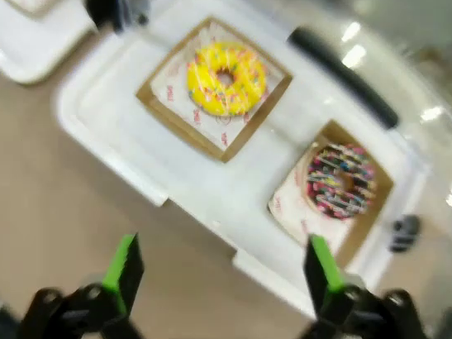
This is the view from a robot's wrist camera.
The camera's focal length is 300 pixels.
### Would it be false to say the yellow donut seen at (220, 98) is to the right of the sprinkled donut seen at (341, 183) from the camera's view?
Yes.

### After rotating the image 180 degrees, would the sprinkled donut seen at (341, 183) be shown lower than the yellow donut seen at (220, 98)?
No.

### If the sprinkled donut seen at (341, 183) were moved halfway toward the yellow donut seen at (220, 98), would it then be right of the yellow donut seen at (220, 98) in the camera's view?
Yes.

